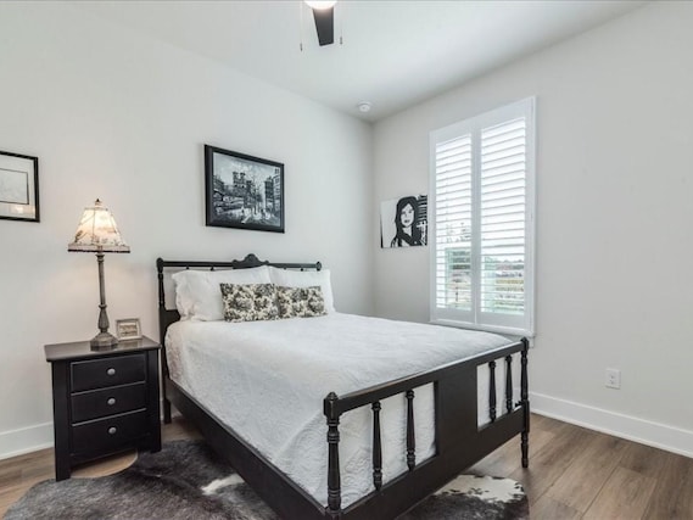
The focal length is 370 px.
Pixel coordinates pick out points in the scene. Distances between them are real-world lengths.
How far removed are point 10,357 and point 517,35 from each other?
3957 mm

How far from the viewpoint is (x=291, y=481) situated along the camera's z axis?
4.42 ft

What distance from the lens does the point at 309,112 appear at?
374 cm

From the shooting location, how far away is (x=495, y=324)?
311 cm

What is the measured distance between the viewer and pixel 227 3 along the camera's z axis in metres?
2.35

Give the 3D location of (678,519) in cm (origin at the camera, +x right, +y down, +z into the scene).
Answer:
(147, 115, 164)

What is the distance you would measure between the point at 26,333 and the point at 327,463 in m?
2.17

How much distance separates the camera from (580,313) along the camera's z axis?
2.70m

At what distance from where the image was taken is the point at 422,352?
1.64 meters

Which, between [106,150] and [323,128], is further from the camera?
[323,128]

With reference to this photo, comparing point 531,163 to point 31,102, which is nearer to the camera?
point 31,102

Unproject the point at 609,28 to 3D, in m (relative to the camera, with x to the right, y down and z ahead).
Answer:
(1.81, -1.59, 2.55)

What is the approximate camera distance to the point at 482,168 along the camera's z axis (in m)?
3.20

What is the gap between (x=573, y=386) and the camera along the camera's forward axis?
273 cm

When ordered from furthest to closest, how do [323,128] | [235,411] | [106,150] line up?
[323,128] → [106,150] → [235,411]

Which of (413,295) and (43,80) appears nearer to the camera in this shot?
(43,80)

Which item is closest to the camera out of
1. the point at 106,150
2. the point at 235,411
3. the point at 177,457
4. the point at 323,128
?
the point at 235,411

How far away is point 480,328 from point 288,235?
1.94m

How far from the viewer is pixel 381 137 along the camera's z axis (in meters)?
4.24

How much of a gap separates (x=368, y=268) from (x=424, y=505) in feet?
9.12

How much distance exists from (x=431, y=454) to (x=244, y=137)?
2.84 metres

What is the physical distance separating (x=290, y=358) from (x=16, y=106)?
7.66ft

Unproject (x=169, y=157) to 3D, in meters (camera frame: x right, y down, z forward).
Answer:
(-1.35, -0.78, 2.85)
